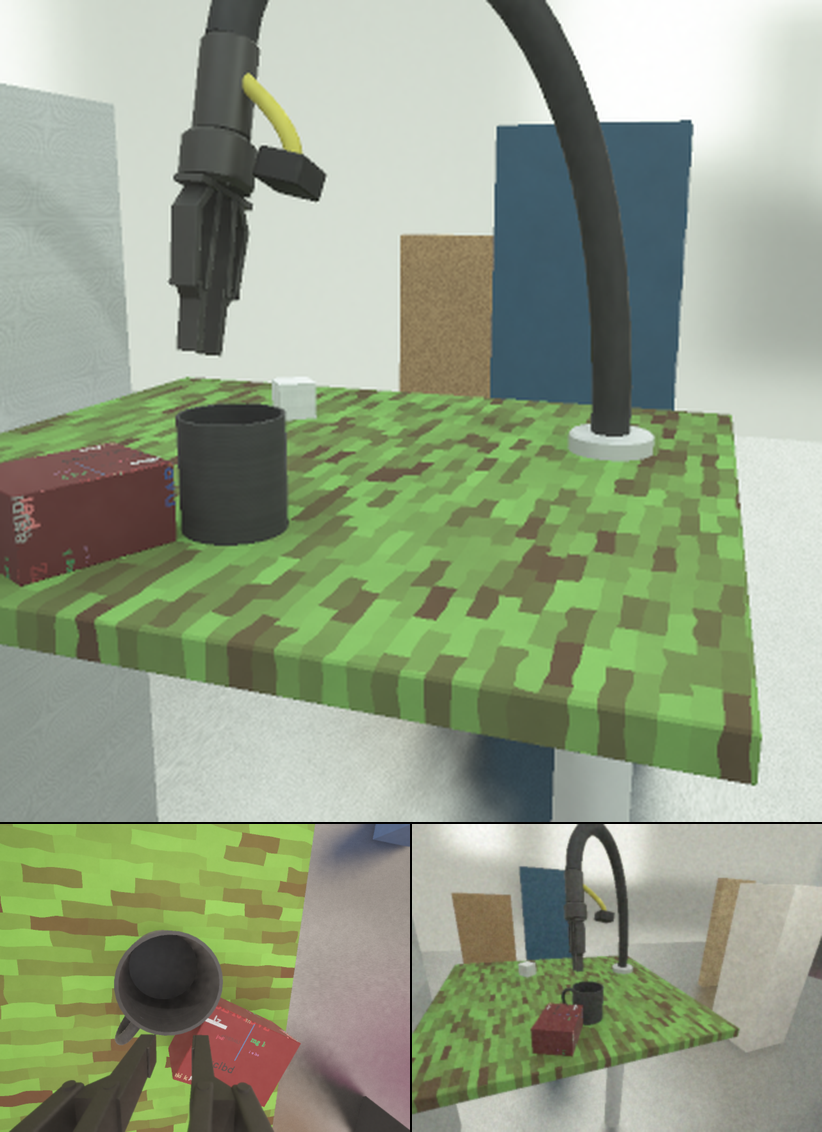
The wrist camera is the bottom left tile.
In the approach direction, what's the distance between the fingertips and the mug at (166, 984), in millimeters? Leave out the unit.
133
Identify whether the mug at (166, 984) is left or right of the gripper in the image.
left
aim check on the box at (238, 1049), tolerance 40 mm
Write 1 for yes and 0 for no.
0
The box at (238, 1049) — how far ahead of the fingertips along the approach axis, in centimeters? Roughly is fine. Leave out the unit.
9
